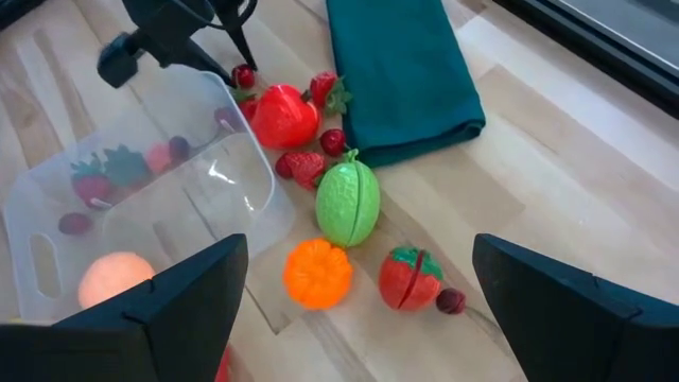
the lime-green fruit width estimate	48 millimeters
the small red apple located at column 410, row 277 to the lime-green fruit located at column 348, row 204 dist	68 millimeters
